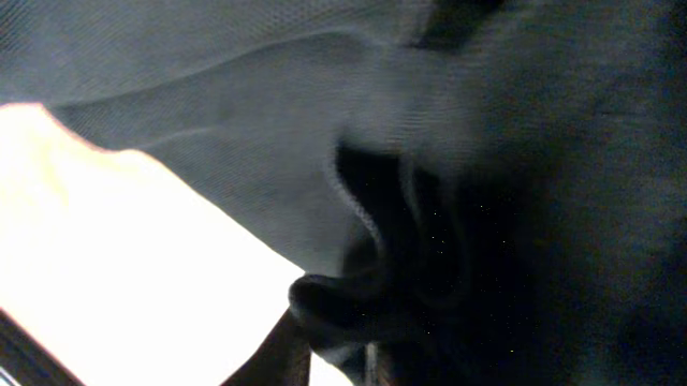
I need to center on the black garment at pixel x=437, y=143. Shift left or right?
right
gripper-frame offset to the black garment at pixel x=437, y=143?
right by 1.0 inches, then up by 1.8 inches, then forward by 0.5 inches
